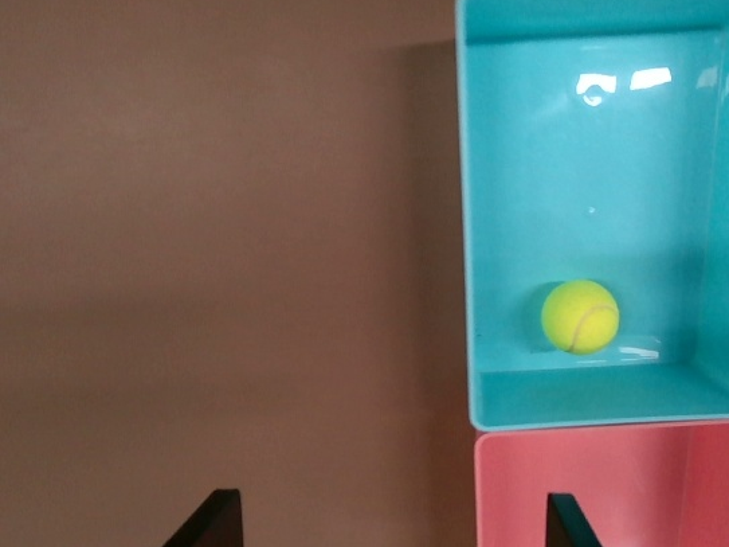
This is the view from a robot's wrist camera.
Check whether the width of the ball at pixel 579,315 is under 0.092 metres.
yes

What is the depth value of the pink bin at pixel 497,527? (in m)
I'd say 0.553 metres.

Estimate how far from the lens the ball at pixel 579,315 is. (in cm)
That's 43.7 centimetres.

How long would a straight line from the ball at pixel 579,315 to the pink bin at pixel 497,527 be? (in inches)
They're about 10.2 inches apart.

